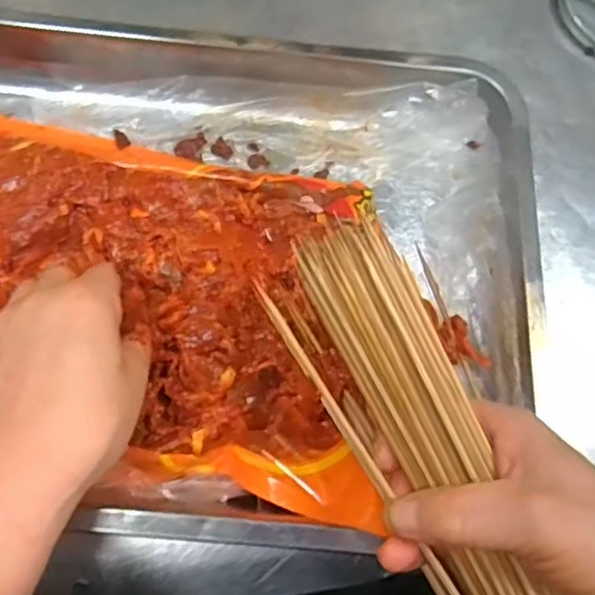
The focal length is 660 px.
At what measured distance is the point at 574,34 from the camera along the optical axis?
1.637ft

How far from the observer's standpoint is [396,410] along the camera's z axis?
295mm

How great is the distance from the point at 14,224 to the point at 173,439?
0.508 ft

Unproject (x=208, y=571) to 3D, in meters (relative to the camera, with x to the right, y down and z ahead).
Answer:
(-0.048, 0.144, 0.374)

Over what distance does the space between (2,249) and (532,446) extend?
295 millimetres

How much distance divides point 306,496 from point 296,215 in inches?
6.27

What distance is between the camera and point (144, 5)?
0.478m

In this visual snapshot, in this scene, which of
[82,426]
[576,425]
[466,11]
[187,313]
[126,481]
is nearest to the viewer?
[82,426]

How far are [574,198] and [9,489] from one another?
1.261 ft

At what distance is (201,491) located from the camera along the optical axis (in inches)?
14.27

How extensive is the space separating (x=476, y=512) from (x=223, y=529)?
12.4 cm

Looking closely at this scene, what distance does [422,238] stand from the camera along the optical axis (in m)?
0.437

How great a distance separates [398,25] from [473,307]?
0.222m

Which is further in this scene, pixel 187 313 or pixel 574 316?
pixel 574 316

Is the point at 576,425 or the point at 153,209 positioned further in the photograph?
the point at 576,425

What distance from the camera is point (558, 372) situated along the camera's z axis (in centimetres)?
43.7

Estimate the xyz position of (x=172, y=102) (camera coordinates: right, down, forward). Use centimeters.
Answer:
(-8.1, -12.7, 41.5)

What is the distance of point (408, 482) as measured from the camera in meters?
0.301

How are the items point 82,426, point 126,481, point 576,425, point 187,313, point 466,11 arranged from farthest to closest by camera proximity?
point 466,11, point 576,425, point 187,313, point 126,481, point 82,426

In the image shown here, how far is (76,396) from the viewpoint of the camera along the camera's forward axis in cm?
27.8

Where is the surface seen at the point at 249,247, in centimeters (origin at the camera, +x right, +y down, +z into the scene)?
(-3.0, -3.1, 39.9)

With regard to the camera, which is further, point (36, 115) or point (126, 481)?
point (36, 115)

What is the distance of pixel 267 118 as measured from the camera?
429 millimetres
